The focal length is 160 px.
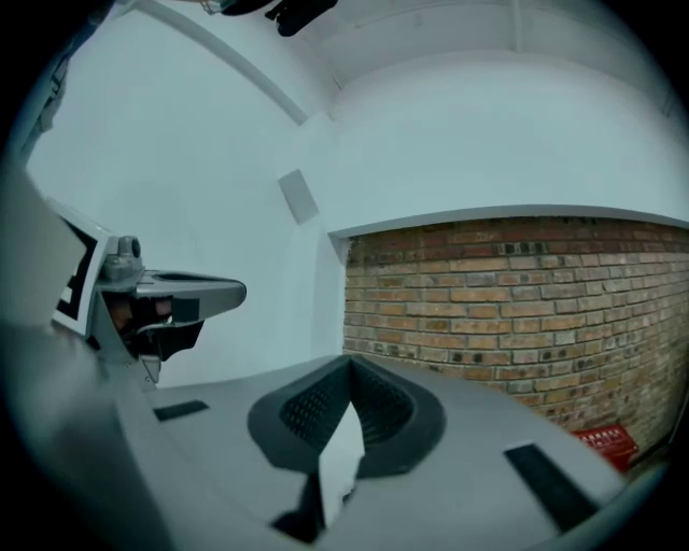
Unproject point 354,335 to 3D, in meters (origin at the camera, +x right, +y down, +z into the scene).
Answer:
(0.028, 0.289, 0.745)

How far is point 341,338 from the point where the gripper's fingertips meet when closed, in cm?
71.9

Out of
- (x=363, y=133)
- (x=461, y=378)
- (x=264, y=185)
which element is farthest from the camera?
(x=363, y=133)

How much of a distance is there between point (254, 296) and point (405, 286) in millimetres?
616

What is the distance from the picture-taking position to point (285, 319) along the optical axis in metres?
0.69

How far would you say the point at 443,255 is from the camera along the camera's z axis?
613 millimetres

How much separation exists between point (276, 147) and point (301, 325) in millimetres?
874

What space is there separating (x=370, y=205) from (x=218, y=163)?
62.7 cm

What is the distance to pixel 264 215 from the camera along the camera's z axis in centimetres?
62.8

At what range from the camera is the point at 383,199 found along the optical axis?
0.61 metres

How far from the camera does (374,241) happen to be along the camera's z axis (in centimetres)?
78.3

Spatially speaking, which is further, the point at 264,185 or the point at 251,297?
the point at 264,185

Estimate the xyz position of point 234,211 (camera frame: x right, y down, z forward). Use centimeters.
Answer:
(-43.0, -23.7, 51.2)

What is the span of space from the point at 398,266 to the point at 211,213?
760mm

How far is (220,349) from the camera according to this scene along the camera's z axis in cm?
43.1

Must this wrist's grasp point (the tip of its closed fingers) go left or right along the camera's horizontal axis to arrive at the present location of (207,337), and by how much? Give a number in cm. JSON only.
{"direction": "left", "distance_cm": 44.6}

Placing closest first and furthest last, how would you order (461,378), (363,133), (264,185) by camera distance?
(461,378) → (264,185) → (363,133)

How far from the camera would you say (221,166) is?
1.467 feet

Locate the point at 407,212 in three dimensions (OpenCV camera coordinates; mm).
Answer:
(217, -230, 560)

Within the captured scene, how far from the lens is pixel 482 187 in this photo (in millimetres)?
427

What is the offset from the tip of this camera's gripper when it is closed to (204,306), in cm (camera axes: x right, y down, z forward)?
(-11.6, -2.6, 0.4)

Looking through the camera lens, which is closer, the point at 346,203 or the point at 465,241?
the point at 465,241

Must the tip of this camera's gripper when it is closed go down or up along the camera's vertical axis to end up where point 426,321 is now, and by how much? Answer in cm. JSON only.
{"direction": "down", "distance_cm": 13.4}

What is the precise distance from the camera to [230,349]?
46.3 cm

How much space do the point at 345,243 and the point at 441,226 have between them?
47.7 cm

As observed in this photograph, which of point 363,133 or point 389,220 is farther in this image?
point 363,133

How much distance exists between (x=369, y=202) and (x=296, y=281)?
46.7cm
